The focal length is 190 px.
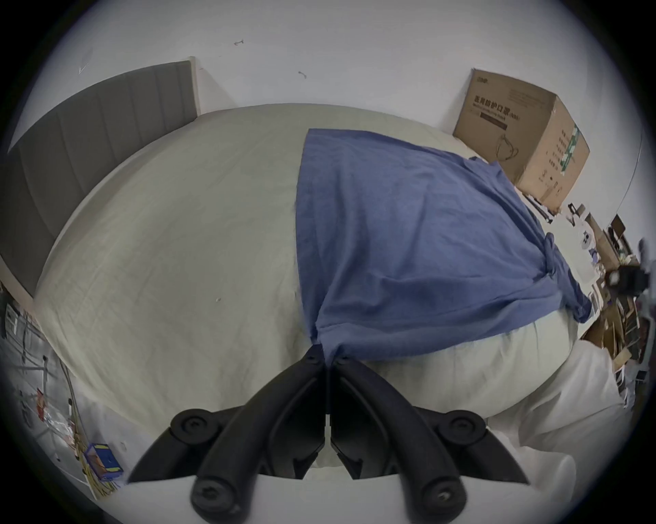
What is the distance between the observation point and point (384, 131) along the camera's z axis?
49.3 cm

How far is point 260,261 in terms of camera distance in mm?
165

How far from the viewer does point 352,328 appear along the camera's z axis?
0.13 m

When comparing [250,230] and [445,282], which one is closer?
[445,282]

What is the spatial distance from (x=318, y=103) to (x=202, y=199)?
0.95 meters

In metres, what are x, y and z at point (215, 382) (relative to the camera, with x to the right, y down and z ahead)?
(-0.076, 0.081, 0.101)

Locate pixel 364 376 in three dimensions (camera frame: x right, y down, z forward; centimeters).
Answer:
(1.5, 4.8, 7.2)

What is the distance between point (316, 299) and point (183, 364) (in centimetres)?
11.5

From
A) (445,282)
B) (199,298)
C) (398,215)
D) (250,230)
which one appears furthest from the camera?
(398,215)

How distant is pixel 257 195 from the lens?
22.5 cm

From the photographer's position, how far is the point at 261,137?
0.37m

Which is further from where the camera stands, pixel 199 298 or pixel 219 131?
pixel 219 131

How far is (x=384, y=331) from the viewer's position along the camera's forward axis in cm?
13.1

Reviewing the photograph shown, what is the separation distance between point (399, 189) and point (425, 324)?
19.4cm

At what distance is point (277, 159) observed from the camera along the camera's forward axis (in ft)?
0.96

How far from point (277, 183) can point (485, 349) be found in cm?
30.7

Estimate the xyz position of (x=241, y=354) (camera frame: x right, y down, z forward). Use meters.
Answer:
(-0.060, 0.063, 0.116)

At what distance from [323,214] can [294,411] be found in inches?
7.20

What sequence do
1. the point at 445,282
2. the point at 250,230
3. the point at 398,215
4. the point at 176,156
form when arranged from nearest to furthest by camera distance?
the point at 445,282
the point at 250,230
the point at 398,215
the point at 176,156

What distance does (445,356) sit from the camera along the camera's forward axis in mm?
125

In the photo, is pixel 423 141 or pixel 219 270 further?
pixel 423 141

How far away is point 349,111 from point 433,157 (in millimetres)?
571

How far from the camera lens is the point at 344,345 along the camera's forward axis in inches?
4.49
